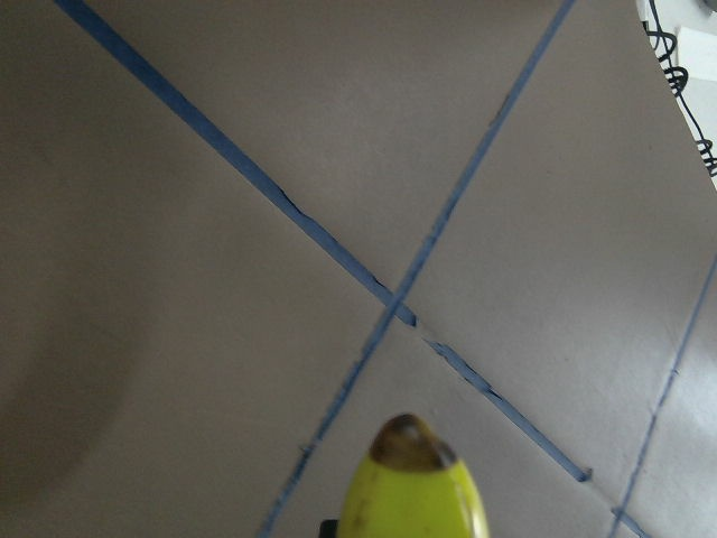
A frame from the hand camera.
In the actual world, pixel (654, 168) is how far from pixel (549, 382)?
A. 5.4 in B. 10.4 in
B
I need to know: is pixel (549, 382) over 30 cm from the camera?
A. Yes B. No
A
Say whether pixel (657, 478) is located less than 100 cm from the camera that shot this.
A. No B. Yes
B
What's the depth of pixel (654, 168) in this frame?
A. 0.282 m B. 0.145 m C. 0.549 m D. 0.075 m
C
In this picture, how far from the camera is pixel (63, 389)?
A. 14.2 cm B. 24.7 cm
B
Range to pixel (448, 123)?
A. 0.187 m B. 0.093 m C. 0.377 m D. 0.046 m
C
